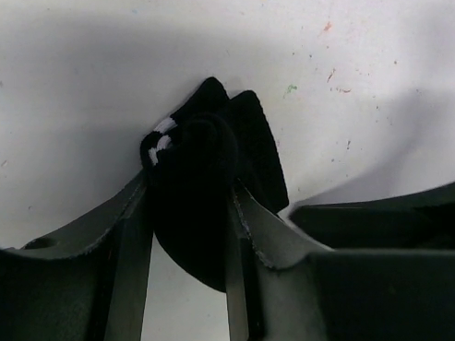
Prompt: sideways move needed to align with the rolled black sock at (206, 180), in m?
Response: Just about 0.007 m to the right.

